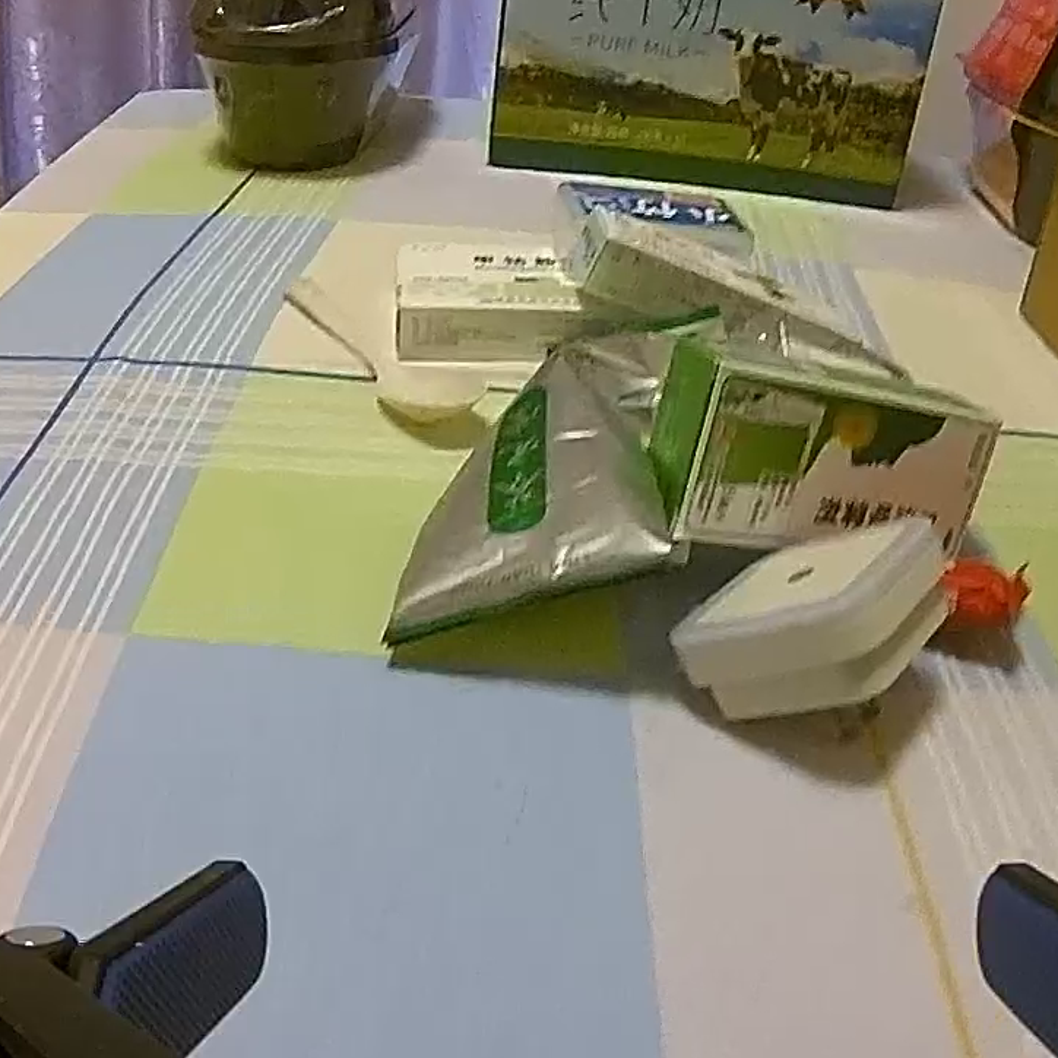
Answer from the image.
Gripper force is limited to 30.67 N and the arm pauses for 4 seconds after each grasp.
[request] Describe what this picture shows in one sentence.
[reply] A pile of small boxes, a silver pouch, a white spoon and a white plastic container sits on a checked tablecloth in front of an open gripper, with a larger carton and a dark tub behind.
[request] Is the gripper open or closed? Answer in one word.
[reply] Open
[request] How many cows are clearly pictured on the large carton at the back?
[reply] There is one cow clearly pictured on it.
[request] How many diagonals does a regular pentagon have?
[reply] Five diagonals
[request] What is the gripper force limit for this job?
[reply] 30.67 N
